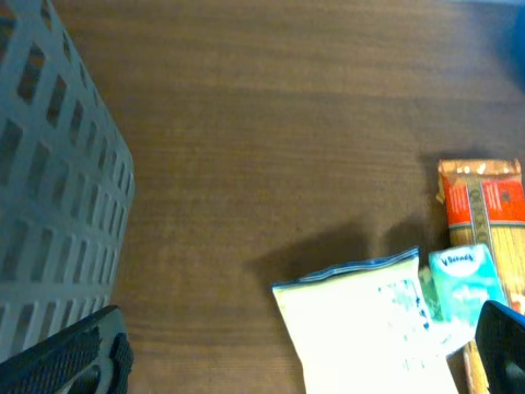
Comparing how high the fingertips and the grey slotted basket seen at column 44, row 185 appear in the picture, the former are lower.
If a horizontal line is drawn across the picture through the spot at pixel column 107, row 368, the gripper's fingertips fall above it.
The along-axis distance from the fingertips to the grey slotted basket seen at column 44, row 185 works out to 10.0 cm.
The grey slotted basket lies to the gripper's left.
